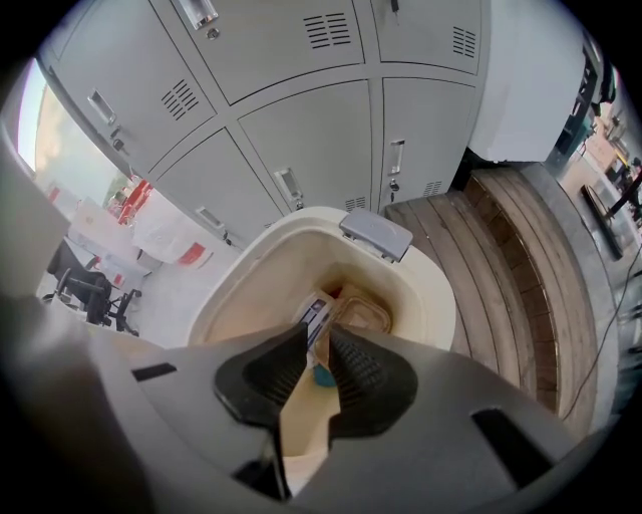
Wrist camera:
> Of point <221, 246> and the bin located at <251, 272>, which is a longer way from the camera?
point <221, 246>
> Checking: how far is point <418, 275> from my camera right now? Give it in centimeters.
11.5 cm
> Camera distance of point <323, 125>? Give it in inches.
10.4 in
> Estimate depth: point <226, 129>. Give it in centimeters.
23.0 cm
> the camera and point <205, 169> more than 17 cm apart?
yes
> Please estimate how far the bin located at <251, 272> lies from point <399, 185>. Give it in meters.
0.484 m
